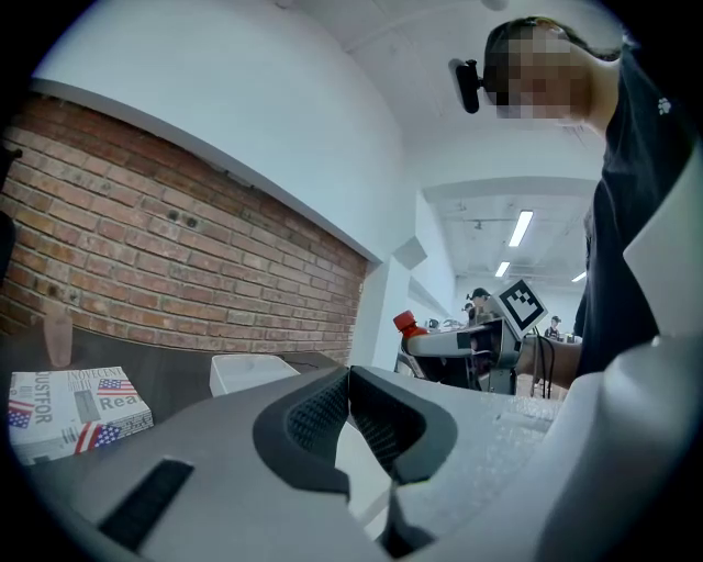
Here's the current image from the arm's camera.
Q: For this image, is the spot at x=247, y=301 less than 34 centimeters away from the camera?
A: no
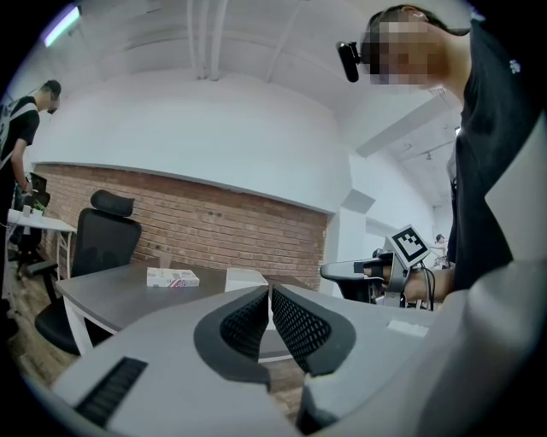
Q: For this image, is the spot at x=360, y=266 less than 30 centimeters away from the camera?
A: yes
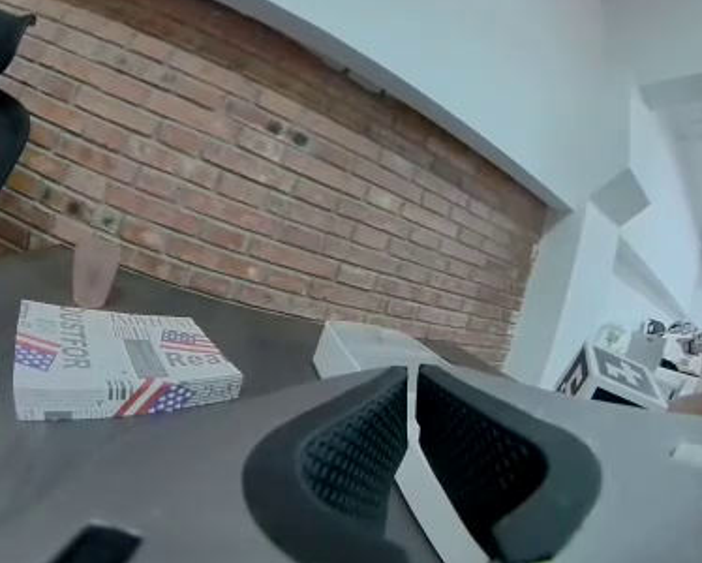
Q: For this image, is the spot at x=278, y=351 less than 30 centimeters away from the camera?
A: no
